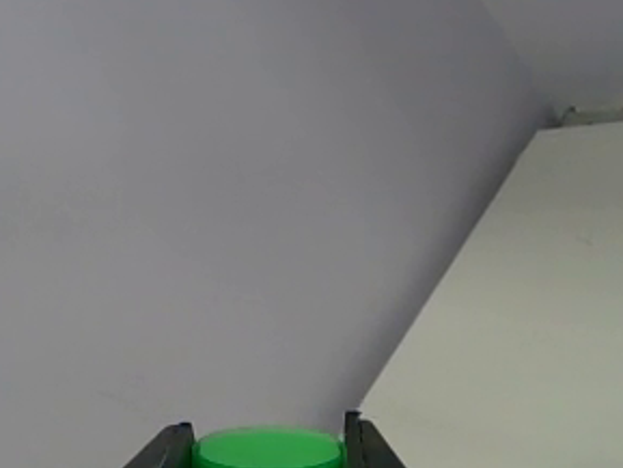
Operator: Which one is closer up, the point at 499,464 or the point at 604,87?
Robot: point at 499,464
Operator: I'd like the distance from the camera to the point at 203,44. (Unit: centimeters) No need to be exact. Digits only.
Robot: 64
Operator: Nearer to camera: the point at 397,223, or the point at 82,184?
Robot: point at 82,184
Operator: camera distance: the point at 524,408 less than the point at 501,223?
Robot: Yes.
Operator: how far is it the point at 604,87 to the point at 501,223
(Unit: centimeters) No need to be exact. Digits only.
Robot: 16
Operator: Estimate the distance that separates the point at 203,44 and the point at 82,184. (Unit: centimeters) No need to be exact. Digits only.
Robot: 14
